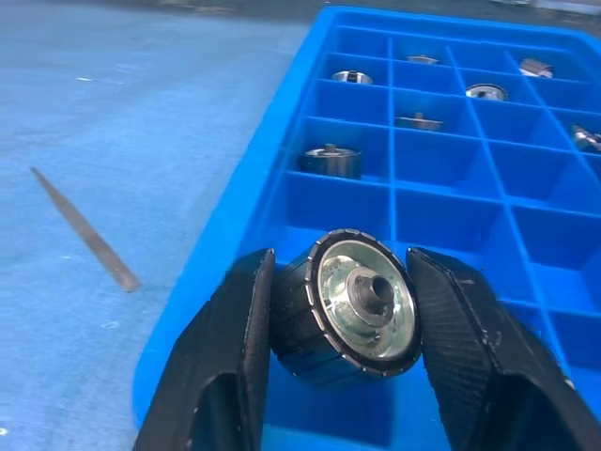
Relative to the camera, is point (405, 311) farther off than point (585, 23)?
no
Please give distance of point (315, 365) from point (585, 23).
71.1 centimeters
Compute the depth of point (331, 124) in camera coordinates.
21.6 centimeters
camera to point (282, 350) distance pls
8.7 centimeters
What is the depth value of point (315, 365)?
8.1 centimeters
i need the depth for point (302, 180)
17.8 centimeters
